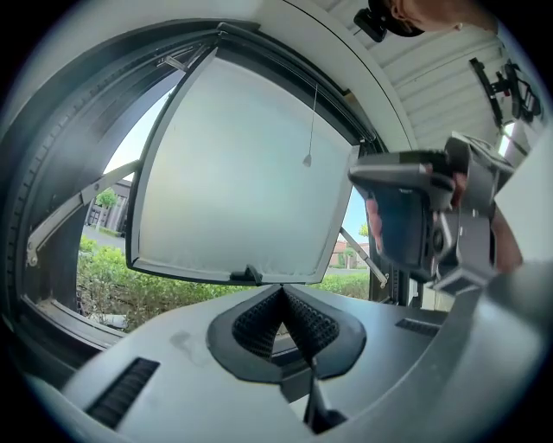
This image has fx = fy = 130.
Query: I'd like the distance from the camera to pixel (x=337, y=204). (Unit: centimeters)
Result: 61.2 centimeters
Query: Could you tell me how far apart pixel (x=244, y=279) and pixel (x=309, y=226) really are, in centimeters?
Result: 33.9 centimeters
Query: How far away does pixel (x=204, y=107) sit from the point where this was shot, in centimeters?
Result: 28.9 centimeters
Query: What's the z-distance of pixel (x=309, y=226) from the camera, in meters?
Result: 0.554 meters
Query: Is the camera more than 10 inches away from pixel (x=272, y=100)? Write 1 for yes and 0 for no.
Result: 1
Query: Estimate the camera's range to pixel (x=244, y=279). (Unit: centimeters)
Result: 42.4 centimeters
